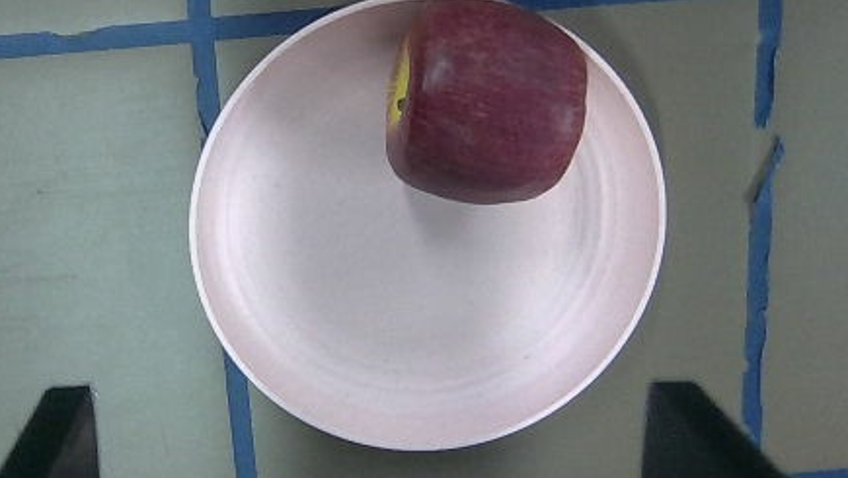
**Operator question: is the plate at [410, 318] to the gripper's left in this view?
A: Yes
B: No**
B

**Fingertips to the apple, what's the distance?
A: 36.8 centimeters
B: 75.5 centimeters
C: 17.9 centimeters**
C

**Along the approach direction, how far must the gripper still advance to reach the plate?
A: 35.6 centimeters
B: 75.8 centimeters
C: 52.0 centimeters
D: 24.4 centimeters**
D

